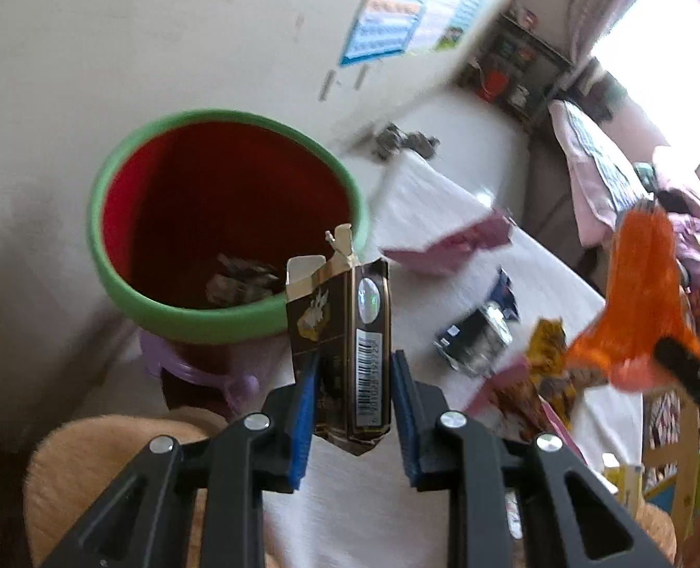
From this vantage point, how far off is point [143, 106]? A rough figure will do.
287mm
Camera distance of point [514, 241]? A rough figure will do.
385mm
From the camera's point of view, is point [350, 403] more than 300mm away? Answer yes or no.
no
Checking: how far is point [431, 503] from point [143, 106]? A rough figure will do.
504mm
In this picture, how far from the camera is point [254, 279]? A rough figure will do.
400mm
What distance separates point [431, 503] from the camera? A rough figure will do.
194mm
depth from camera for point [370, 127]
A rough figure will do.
1133mm
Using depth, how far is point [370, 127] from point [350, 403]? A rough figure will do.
1216mm
